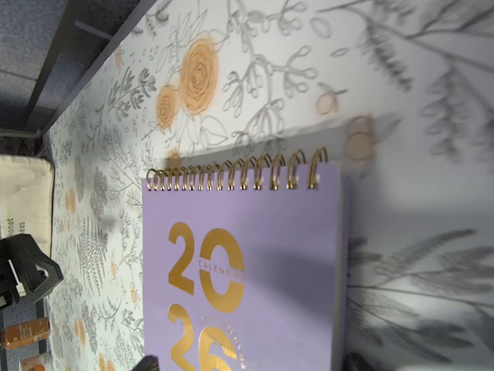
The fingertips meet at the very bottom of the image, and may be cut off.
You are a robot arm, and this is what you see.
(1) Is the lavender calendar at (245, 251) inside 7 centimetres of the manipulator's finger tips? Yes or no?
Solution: yes
